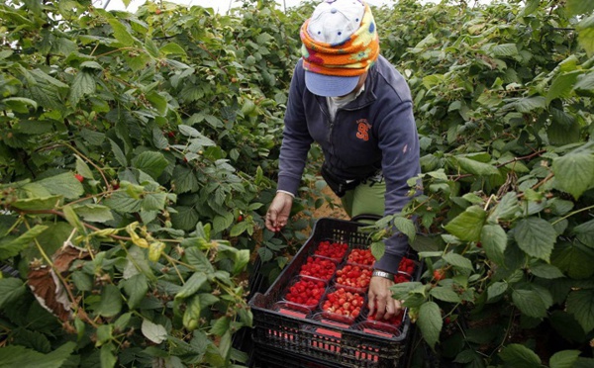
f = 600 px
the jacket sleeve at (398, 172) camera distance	6.0 ft
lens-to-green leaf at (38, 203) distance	3.8 ft
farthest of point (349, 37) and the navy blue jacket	the navy blue jacket
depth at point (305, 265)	6.8 ft
